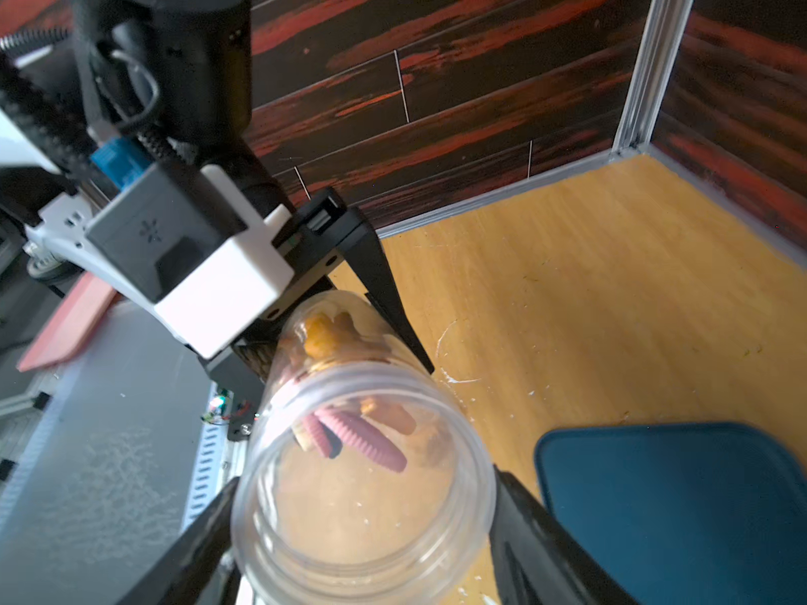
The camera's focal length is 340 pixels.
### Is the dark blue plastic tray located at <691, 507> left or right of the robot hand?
right

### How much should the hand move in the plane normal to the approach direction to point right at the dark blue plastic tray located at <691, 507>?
right: 0.303 m, down: 0.214 m

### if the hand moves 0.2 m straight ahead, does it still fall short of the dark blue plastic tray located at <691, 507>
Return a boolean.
false

